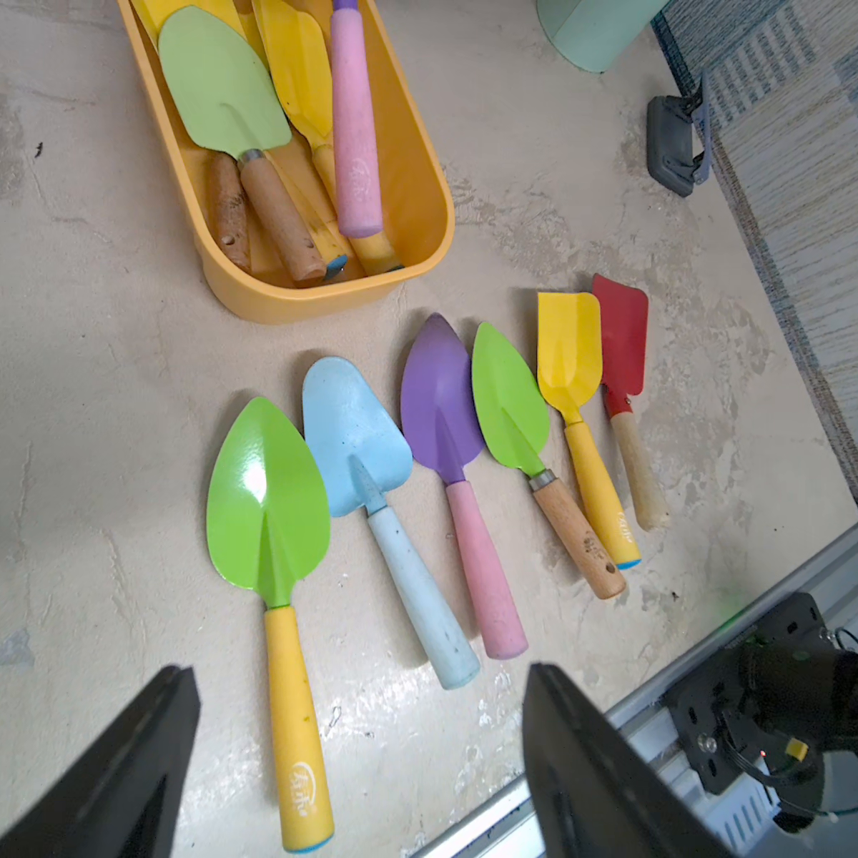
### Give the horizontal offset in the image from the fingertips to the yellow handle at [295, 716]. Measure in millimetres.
34 to the left

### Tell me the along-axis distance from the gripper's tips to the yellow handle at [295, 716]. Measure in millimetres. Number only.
93

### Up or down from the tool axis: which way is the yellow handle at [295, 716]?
down

